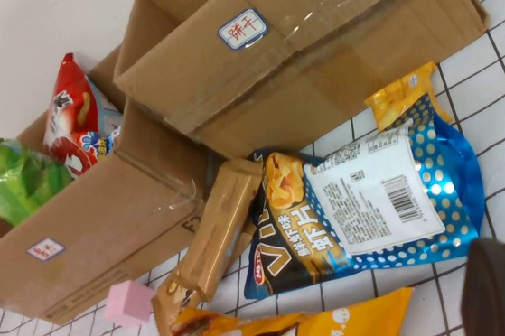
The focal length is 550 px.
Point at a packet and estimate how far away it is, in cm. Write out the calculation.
Location: (83, 124)
Endpoints: (44, 139), (100, 93)
Size in pixels = sqrt((100 - 44)^2 + (139 - 93)^2) = 72 px
Real size ≈ 8.5 cm
Depth = focal length * real size / size in pixels = 550 * 8.5 / 72 = 64.9 cm
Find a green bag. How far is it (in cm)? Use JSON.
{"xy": [32, 178], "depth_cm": 59.9}
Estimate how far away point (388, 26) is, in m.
0.453
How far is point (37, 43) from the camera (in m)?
0.657
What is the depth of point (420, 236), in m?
0.377
